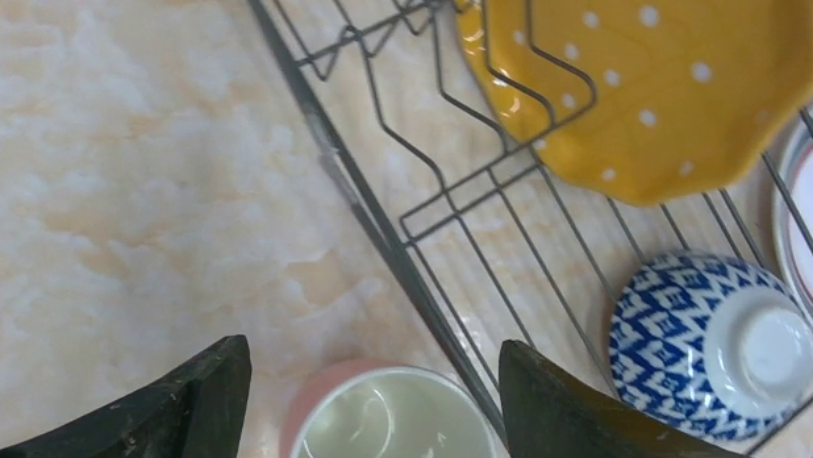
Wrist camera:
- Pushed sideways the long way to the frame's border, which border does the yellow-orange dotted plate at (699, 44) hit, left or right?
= left
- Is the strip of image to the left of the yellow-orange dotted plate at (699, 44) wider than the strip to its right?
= yes
